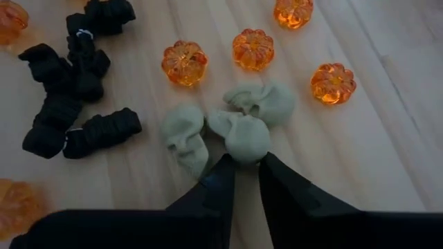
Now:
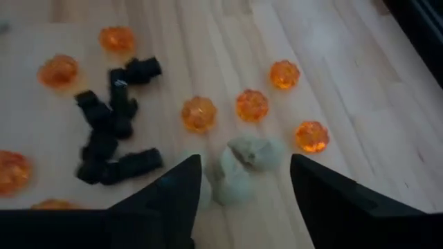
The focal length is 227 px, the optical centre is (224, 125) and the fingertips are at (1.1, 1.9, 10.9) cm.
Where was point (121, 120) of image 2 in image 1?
[84, 77]
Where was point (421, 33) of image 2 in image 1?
out of view
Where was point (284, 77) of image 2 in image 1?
[293, 10]
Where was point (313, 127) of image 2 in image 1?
[334, 71]
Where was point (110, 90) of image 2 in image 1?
[68, 41]
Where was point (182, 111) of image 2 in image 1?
[162, 61]
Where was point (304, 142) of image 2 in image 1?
[322, 91]
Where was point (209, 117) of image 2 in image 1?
[197, 66]
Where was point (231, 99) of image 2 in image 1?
[226, 45]
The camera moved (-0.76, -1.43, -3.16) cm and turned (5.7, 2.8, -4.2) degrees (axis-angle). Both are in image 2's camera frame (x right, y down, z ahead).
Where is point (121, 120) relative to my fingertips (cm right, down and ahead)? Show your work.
Same point in image 1: (84, 77)
Lens distortion: small
With the camera's turn undone = (84, 77) rotated by (-5.7, -2.8, 4.2) degrees = (74, 88)
Parallax in x = 74 − 121 = -47 px
Pixels from centre = 74 − 224 = -150 px
Depth = (focal length × move right − pixels from centre × move ahead) / parallax = (227 × (-0.76) − (-150) × (-3.16)) / (-47) = (-172.52 − 474) / (-47) = -646.52 / (-47) = 13.8 cm
Right of the camera = (x − centre x) × depth / focal length = (121 − 224) × 13.8 / 227 = -6.3 cm
Down from the camera = (y − centre y) × depth / focal length = (120 − 125) × 13.8 / 227 = -0.3 cm
From the fingertips = (right, down, depth) − fingertips = (-6.3, -0.3, 13.8) − (1.1, 1.9, 10.9) = (-7.4, -2.2, 2.9) cm
Is that point where the fingertips would close? no
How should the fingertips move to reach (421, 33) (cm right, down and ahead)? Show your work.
Same point in image 1: out of view, so can't triangulate
Depth by eye ≈ 21.6 cm
Right of the camera ≈ 19.1 cm
Down from the camera ≈ -8.9 cm
From the fingertips = (right, down, depth) − fingertips = (19.1, -8.9, 21.6) − (1.1, 1.9, 10.9) = (18.0, -10.8, 10.7) cm
Is that point where the fingertips would close? no
